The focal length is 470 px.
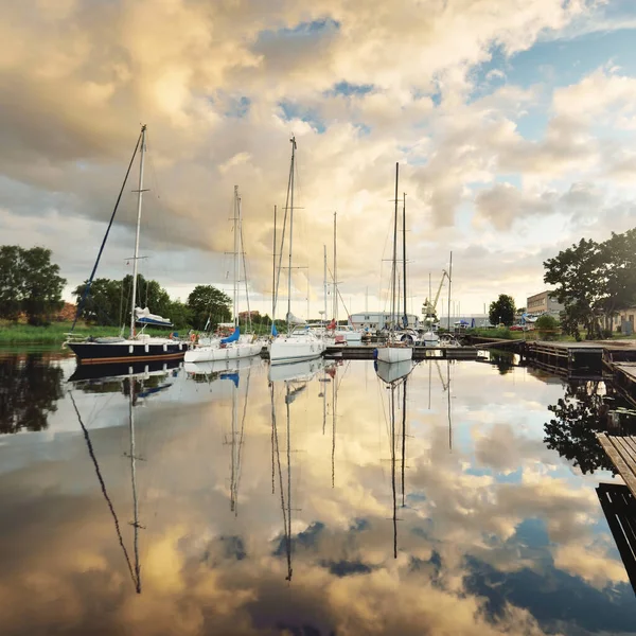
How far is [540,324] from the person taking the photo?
78.6 metres

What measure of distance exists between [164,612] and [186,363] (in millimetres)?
38475

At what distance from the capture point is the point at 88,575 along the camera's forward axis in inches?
269

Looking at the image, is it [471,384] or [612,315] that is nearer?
[471,384]

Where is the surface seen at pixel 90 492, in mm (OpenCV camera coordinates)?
(-4965, 3808, 10156)

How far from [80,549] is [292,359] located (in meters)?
35.5

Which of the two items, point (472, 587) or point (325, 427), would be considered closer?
point (472, 587)

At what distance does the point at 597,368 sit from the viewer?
39.3m

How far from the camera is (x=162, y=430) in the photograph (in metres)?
16.0

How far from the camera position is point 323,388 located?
27734 mm

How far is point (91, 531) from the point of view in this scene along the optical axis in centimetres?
823

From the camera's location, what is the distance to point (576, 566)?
7.27 m

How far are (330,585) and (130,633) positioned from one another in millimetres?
2614

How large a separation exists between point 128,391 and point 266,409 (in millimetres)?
9145

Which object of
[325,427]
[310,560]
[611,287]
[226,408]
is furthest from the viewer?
[611,287]

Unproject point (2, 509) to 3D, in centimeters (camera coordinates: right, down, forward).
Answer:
(-624, 379, 920)

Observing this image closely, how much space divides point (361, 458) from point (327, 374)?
73.1 ft

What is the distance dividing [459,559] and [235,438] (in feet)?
30.7

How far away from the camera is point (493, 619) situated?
5.84 metres

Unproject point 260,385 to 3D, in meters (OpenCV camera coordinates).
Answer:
(-3.58, 4.17, 28.83)

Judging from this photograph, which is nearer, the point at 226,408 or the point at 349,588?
the point at 349,588

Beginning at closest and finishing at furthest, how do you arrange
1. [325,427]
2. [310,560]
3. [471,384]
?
[310,560] → [325,427] → [471,384]

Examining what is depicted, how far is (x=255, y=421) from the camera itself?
17.9 meters
